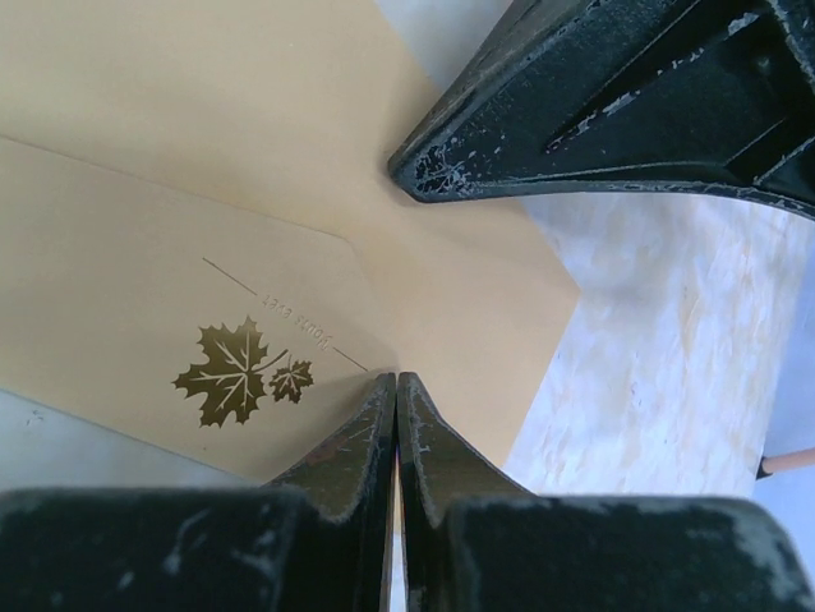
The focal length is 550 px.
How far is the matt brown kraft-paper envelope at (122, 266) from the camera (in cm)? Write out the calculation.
Actual size ≈ 4.5 cm
Edge pixels: (78, 414), (147, 183)
Apparent size = sqrt((147 - 78)^2 + (414 - 183)^2) = 241 px
Depth = focal length * actual size / apparent size = 550 * 4.5 / 241 = 10.3 cm
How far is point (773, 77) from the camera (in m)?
0.118
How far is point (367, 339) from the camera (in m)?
0.147
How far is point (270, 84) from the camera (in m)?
0.117
